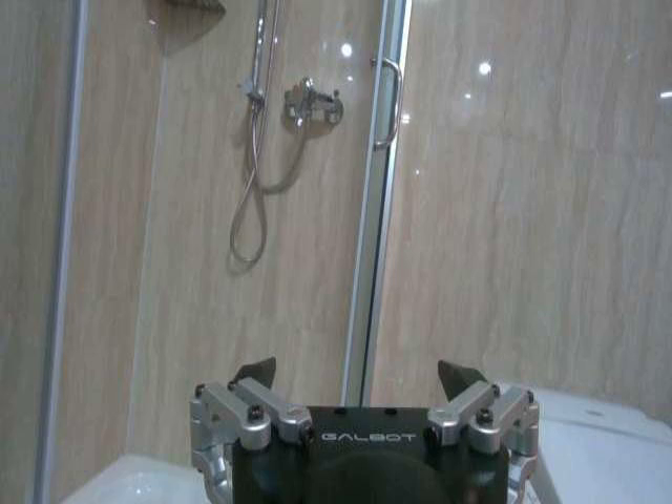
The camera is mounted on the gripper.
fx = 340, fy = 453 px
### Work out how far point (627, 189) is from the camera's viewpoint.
1.140 m.

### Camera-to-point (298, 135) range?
1.220 m.

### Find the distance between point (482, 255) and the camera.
1.168 m.

